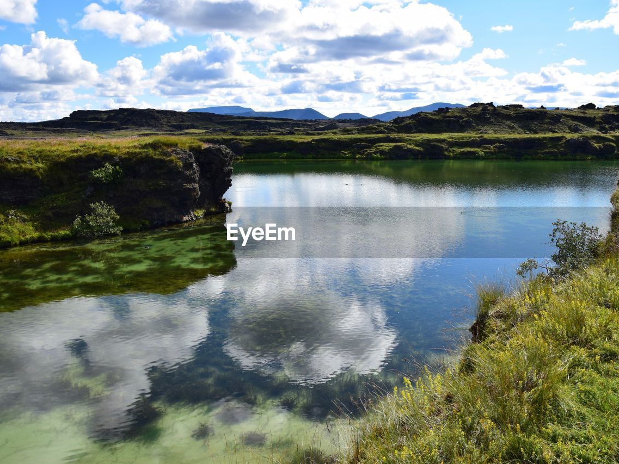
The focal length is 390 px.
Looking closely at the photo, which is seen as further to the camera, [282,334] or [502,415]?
[282,334]

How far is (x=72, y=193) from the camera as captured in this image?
43895 mm

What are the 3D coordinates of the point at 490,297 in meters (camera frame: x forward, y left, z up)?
(18.77, -8.70, -3.14)

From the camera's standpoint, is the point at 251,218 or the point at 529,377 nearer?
the point at 529,377

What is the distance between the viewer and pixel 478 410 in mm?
8924

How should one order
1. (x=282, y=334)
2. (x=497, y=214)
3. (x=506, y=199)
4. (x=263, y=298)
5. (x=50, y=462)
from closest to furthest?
(x=50, y=462), (x=282, y=334), (x=263, y=298), (x=497, y=214), (x=506, y=199)

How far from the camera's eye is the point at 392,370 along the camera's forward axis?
1687 centimetres

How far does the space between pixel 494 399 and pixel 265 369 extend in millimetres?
10480

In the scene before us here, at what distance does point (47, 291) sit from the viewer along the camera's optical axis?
88.5 feet

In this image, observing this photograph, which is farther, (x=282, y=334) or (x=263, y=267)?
(x=263, y=267)

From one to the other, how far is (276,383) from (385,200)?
5078 cm

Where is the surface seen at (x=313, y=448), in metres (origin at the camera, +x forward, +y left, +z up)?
(12.15, -0.14, -6.69)

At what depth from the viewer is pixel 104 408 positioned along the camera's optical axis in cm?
1492

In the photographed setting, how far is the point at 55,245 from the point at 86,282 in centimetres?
1293

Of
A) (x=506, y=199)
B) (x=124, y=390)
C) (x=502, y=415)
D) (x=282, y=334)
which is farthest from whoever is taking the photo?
(x=506, y=199)

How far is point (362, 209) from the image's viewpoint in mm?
56963

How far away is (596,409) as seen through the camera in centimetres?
826

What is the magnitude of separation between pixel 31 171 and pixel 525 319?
49078 millimetres

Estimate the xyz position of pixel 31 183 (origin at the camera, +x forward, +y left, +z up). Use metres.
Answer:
(42.98, 30.03, 5.23)

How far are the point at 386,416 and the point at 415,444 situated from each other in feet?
6.95

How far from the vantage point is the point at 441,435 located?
27.5 ft

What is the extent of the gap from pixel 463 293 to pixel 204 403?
17.1m

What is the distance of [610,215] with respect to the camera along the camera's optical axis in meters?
46.7
